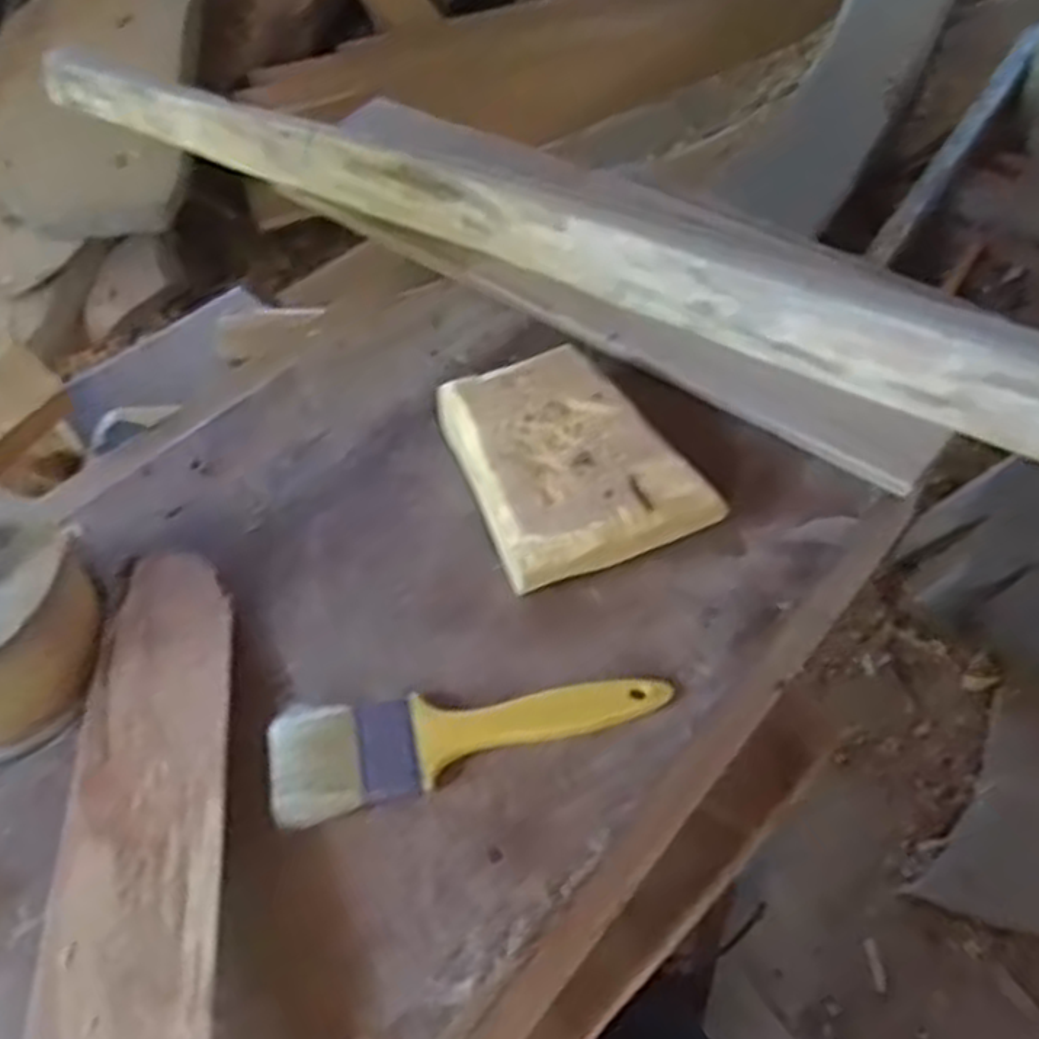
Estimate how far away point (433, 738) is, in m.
0.46
